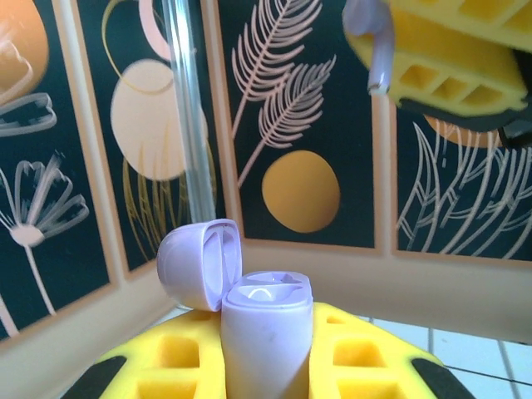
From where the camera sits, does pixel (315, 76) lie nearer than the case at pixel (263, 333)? No.
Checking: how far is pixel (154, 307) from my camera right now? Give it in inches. 27.8 in.
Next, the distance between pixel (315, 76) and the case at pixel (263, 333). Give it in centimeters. 64.1 cm.
